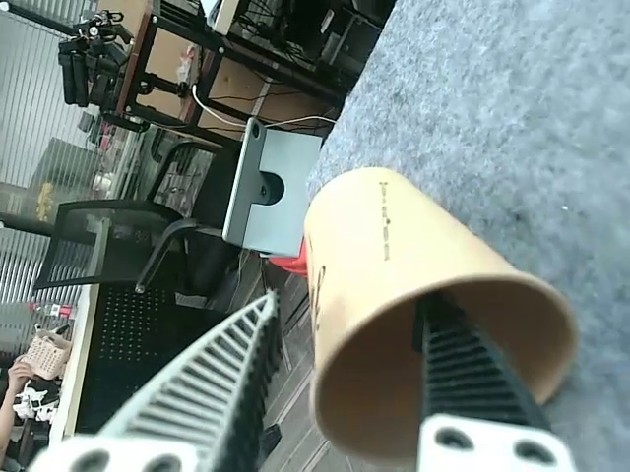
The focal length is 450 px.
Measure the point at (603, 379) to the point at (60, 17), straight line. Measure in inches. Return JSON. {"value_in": 70.1}
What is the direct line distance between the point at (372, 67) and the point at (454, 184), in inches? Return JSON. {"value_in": 4.2}
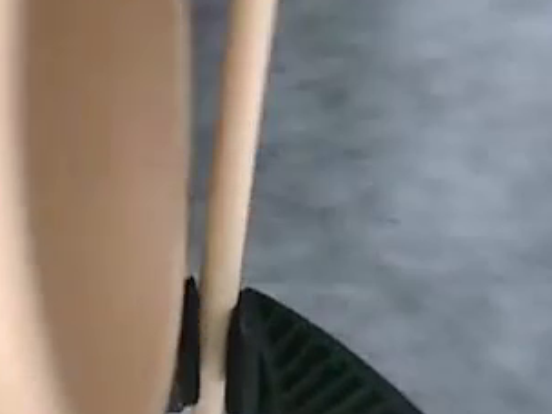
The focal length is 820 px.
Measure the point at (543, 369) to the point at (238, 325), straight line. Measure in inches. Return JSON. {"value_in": 2.8}
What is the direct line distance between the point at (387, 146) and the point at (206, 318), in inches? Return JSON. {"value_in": 1.6}
